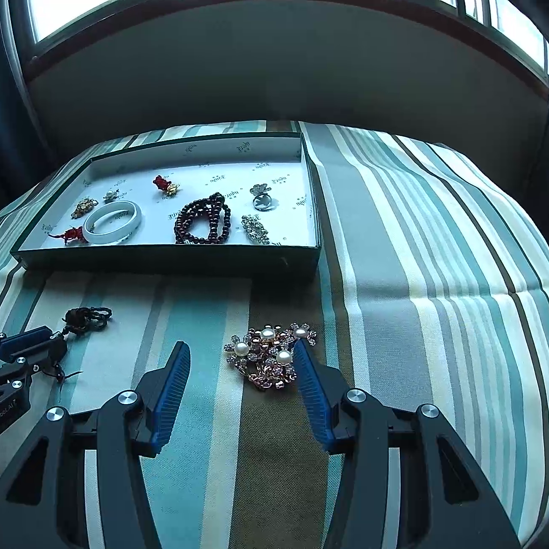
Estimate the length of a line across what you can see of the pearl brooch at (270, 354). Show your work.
Physical size ≈ 4.0 cm
Endpoints: (268, 324), (274, 388)
Size in the image = √((274 − 268)² + (388 − 324)²) = 64 px
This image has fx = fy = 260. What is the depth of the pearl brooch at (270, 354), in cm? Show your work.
Distance = focal length × physical size / size in the image = 260 × 4.0 / 64 = 16.2 cm
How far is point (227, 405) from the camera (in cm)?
14.0
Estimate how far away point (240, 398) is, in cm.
14.2
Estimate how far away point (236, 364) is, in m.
0.151
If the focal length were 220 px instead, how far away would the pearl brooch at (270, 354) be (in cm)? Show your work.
Distance = focal length × physical size / size in the image = 220 × 4.0 / 64 = 13.8 cm
